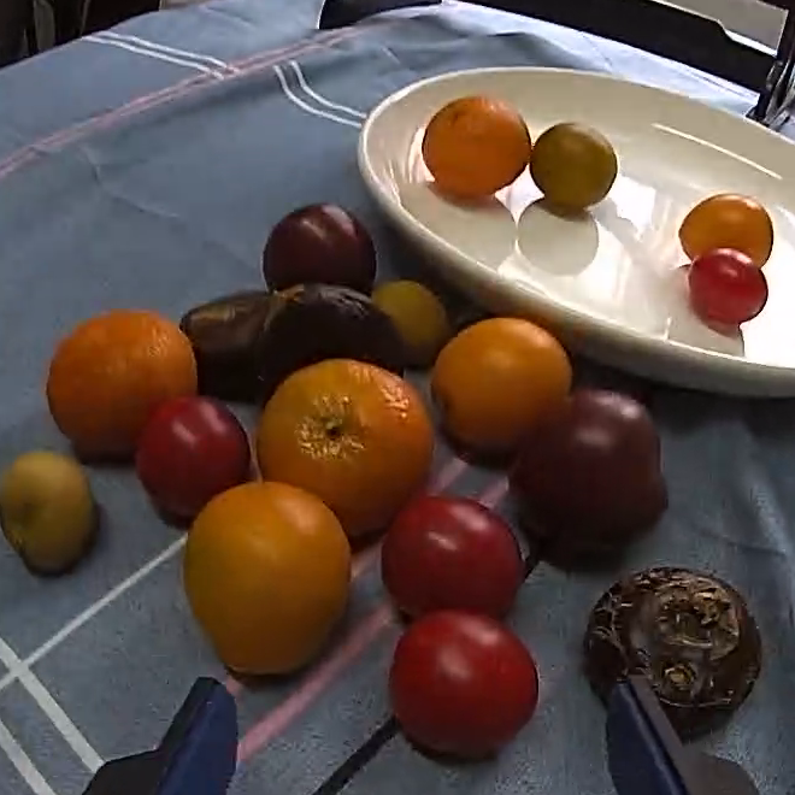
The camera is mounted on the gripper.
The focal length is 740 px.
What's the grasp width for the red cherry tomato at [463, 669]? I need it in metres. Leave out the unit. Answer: 0.03
